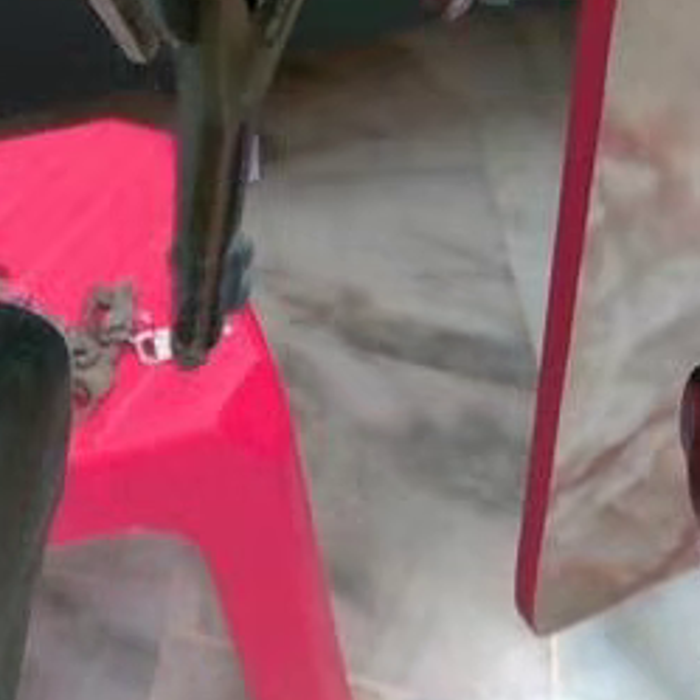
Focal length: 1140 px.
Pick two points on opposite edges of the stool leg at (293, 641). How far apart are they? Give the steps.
True size ≈ 5.6 cm
Endpoints: (239, 655), (335, 631)
Apparent size = √((335 − 239)² + (655 − 631)²) = 99 px
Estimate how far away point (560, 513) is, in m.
0.610
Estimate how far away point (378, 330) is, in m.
1.226
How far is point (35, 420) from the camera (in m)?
0.092
